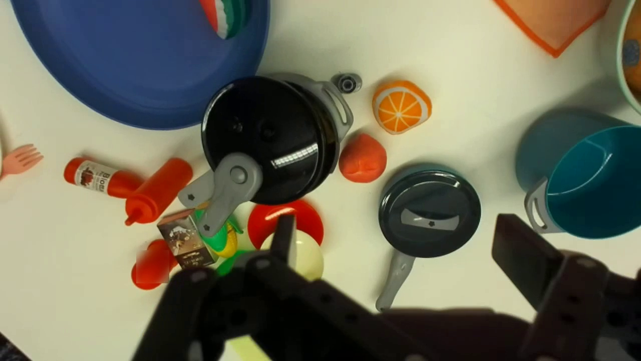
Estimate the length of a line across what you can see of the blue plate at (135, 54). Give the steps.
Actual size ≈ 22.1 cm
Edge pixels: (44, 65), (258, 65)
Size in pixels = 258 − 44 = 214 px
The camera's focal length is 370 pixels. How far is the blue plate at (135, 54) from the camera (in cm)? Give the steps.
Distance = focal length × actual size / size in pixels = 370 × 22.1 / 214 = 38.2 cm
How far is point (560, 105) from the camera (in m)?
0.390
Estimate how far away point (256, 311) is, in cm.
11.6
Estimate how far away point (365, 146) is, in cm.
38.8
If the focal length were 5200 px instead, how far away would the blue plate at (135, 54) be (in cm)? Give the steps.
Distance = focal length × actual size / size in pixels = 5200 × 22.1 / 214 = 537.0 cm
